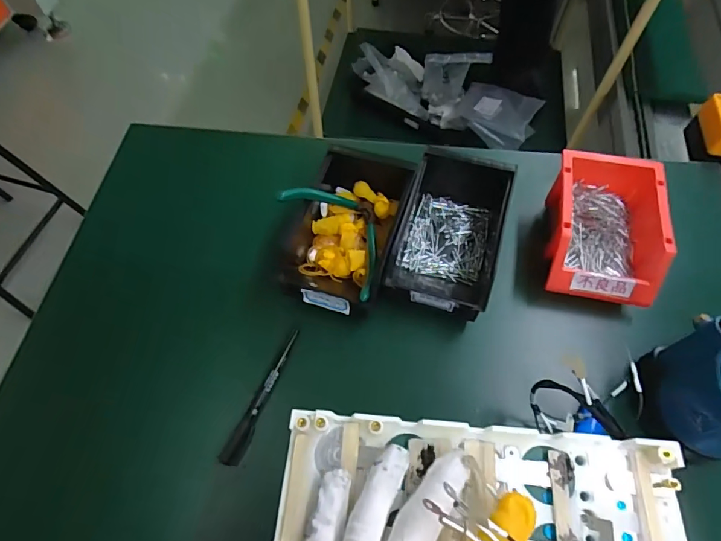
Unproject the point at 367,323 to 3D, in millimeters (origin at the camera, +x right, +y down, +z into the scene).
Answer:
(8, 58, 483)

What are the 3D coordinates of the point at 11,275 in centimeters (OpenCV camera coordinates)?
(-101.8, 1.3, 129.6)

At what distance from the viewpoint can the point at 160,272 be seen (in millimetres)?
675

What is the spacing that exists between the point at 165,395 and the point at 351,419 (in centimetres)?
48.4

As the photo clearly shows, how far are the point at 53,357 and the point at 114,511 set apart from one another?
240mm

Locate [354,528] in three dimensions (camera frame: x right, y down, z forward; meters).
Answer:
(-0.003, 0.136, 0.234)

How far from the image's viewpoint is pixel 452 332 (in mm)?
482

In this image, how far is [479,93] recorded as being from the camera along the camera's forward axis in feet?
5.09

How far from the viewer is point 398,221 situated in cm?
46.2

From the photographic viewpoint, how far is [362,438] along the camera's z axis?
11.09 inches

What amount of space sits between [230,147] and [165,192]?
16.1 centimetres

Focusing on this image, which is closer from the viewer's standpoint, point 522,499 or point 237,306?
point 522,499

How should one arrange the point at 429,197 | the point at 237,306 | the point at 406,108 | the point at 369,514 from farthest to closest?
1. the point at 406,108
2. the point at 237,306
3. the point at 429,197
4. the point at 369,514

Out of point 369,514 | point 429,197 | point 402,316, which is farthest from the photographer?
point 429,197

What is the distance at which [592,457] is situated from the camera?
277mm

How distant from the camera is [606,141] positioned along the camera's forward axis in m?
1.29

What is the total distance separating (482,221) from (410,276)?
0.11m

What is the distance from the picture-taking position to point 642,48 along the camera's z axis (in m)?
1.22

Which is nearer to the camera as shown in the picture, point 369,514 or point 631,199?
point 369,514

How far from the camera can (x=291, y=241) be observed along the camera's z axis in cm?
50.4

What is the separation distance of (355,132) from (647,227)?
1.26m

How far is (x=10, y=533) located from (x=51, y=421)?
11.5 cm

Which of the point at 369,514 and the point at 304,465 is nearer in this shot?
the point at 369,514
